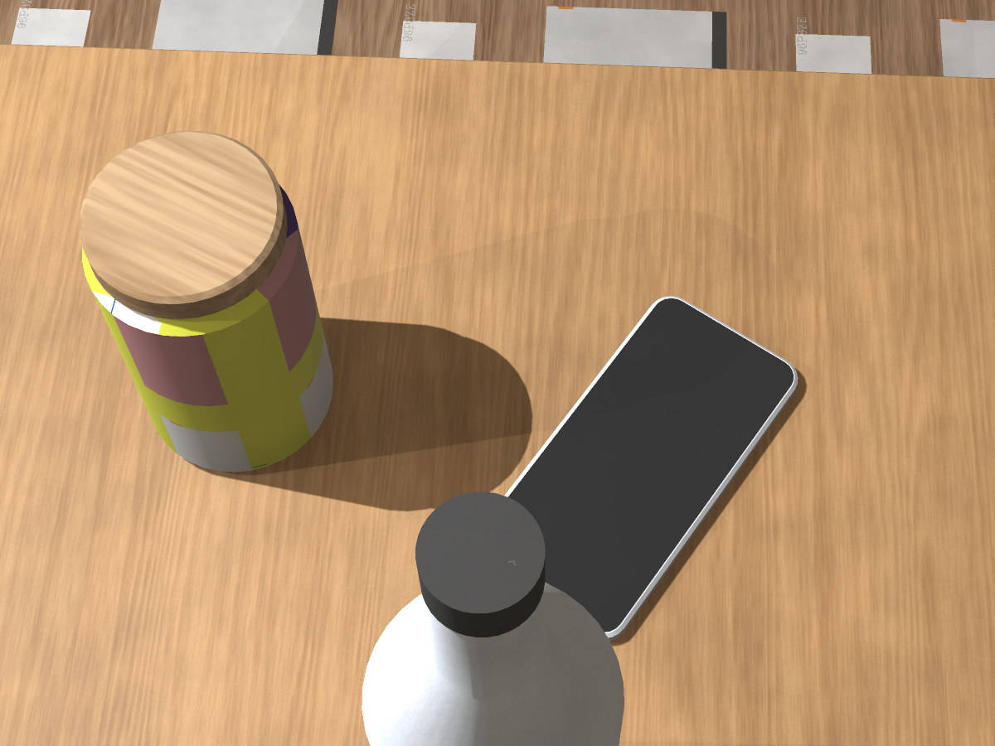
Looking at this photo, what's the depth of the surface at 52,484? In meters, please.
about 0.741 meters
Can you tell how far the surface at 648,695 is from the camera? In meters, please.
about 0.693 meters
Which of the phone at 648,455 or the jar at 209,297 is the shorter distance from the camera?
the jar
